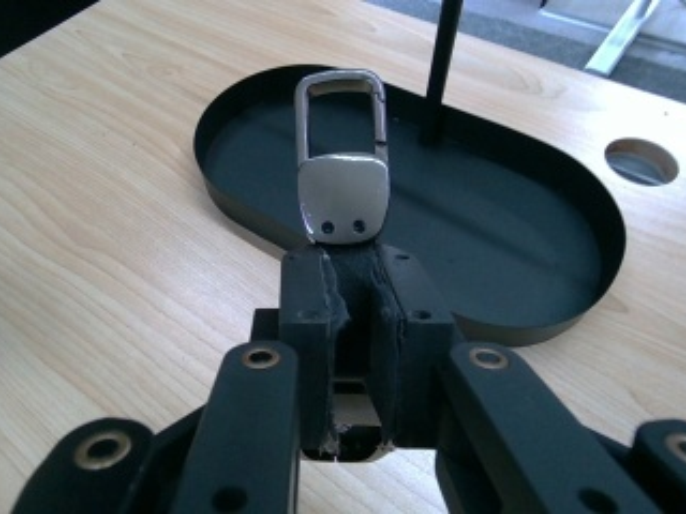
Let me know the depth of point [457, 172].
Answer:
roughly 0.351 meters
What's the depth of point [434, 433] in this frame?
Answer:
roughly 0.081 meters
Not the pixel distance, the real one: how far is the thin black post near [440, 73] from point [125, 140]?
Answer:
roughly 0.251 meters
